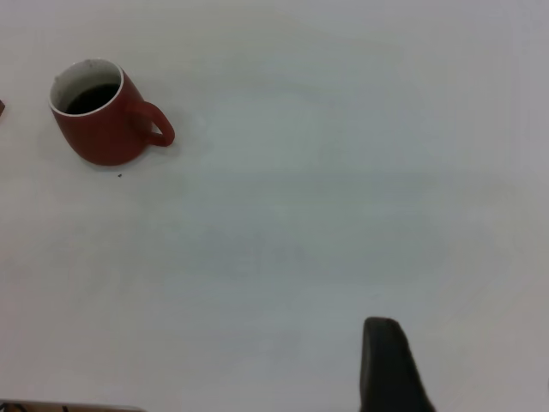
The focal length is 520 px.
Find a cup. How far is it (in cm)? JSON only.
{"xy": [111, 133], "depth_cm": 54.7}
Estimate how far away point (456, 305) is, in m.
0.48
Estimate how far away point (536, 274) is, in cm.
49.2
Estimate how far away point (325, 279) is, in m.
0.50
